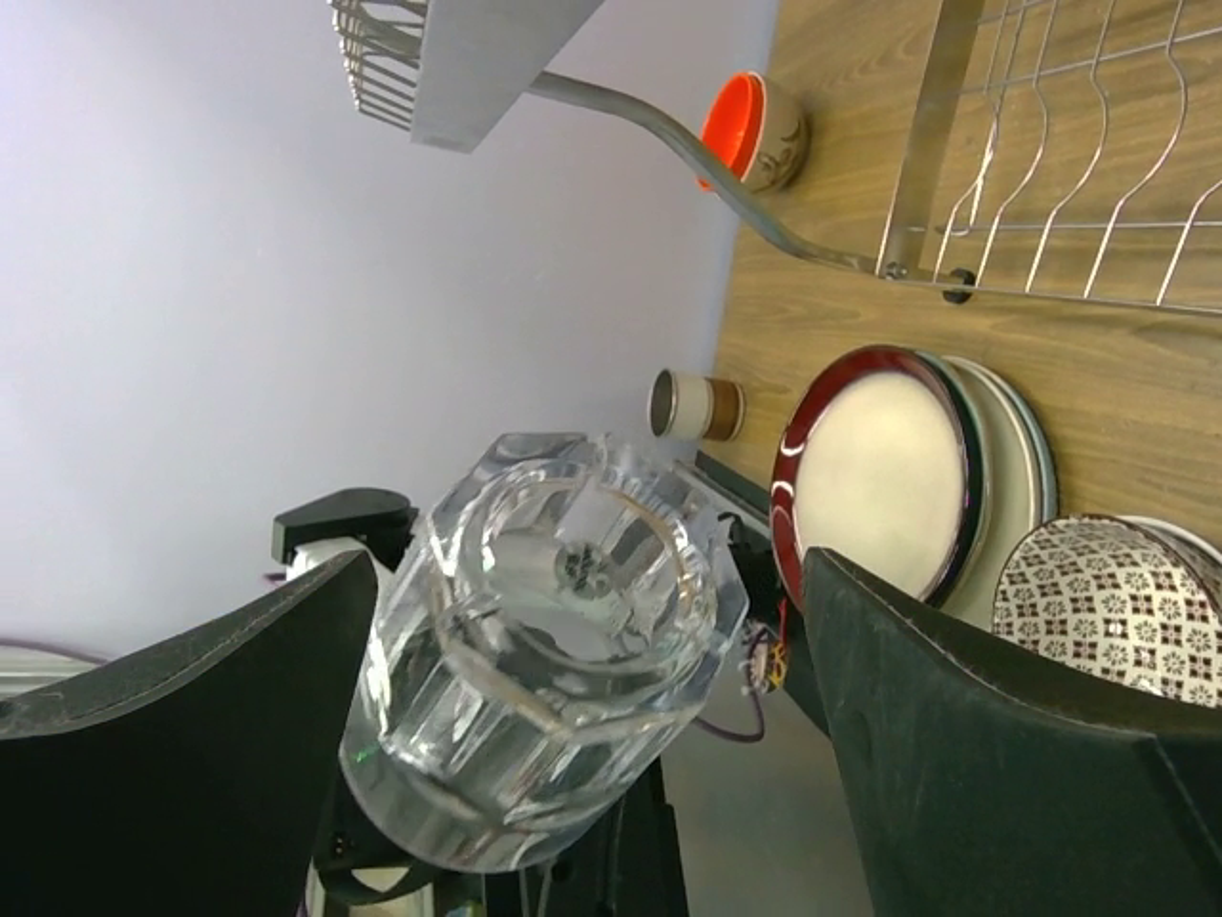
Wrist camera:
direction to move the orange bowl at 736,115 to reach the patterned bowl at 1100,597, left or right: right
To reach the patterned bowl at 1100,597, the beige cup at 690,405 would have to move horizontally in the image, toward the right.
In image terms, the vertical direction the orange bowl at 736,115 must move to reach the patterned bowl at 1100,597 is down.
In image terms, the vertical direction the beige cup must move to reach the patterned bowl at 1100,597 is down.
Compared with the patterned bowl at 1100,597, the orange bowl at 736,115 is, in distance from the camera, farther.
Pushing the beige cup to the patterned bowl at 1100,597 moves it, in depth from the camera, closer
